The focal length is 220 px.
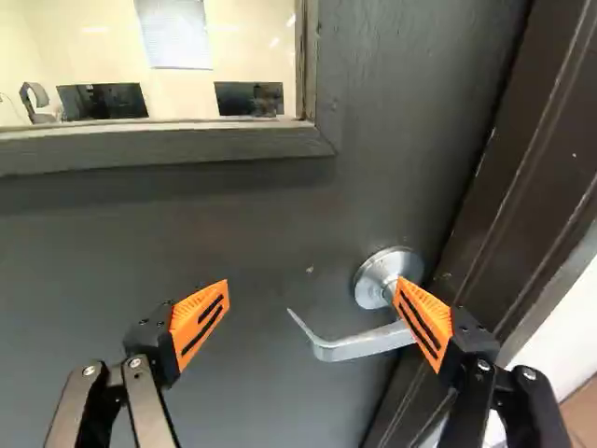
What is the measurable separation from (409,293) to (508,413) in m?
0.07

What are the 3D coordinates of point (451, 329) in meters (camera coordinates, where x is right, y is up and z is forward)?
(0.080, -0.053, 0.121)

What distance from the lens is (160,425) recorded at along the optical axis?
0.262 feet

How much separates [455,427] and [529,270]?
0.16 meters

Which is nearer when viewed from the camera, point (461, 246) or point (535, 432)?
point (535, 432)

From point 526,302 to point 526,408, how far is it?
13.3cm

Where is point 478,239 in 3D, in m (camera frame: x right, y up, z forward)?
(0.165, -0.005, 0.212)

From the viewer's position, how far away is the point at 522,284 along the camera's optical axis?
0.18 m

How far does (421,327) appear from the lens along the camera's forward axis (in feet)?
0.47

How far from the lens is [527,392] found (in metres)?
0.09

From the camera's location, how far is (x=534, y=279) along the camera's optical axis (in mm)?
173

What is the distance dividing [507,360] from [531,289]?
0.332ft

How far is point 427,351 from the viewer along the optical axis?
13.5 centimetres

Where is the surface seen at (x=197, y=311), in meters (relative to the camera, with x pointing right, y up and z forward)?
(-0.069, -0.048, 0.139)

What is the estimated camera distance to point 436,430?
0.32 metres

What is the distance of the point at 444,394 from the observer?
11.50 inches

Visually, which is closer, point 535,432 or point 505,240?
point 535,432

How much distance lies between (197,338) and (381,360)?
32.4cm

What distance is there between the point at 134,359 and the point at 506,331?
28.2cm

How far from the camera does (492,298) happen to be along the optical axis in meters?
0.21
